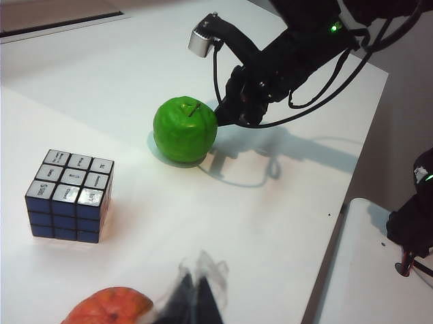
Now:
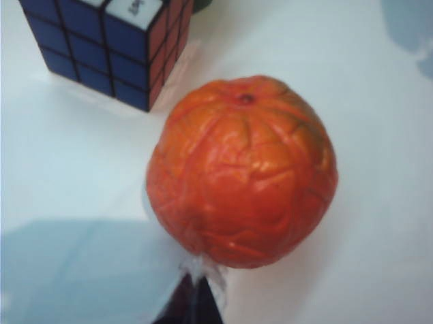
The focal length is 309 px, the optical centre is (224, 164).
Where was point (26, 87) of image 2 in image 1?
[22, 246]
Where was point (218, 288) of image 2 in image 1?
out of view
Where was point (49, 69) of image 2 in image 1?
[33, 235]
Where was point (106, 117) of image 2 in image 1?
[73, 254]
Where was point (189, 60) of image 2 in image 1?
[120, 209]
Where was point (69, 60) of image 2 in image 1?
[51, 226]
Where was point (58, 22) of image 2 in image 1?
[49, 210]
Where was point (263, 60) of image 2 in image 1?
[165, 200]
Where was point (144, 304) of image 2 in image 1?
out of view
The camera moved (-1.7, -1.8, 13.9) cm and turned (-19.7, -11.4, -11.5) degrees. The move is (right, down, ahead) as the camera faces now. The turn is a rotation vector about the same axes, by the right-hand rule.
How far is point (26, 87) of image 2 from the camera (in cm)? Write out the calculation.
Match in image 1: (22, 246)
Lens distortion: small
Corrected for the turn = (22, 246) rotated by (19.7, 11.4, 11.5) degrees = (101, 104)
Parallax in x = 101 − 26 = 75 px
Pixels from centre = 101 − 224 = -123 px
Depth = (focal length × move right − pixels from centre × move ahead) ÷ parallax = (309 × (-1.7) − (-123) × 13.9) ÷ 75 = (-525.3 − (-1709.7)) ÷ 75 = 1184.4 ÷ 75 = 15.8 cm
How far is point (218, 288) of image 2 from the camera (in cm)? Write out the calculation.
Match in image 1: out of view, so can't triangulate
Depth ≈ 14.3 cm
